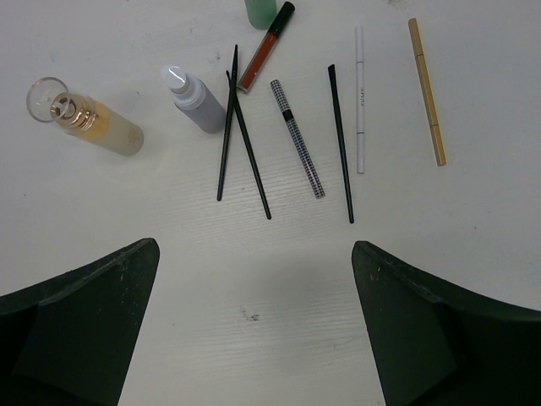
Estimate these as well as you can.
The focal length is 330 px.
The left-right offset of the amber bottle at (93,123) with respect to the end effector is 0.140 m to the left.
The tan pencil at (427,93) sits 0.273 m from the gripper's fingertips.
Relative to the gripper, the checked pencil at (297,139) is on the right.
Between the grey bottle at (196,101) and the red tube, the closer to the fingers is the grey bottle.
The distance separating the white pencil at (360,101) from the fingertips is 0.240 m.
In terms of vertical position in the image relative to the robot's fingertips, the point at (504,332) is further down.
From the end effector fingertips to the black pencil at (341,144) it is 0.214 m.
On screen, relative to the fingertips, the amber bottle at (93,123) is higher.
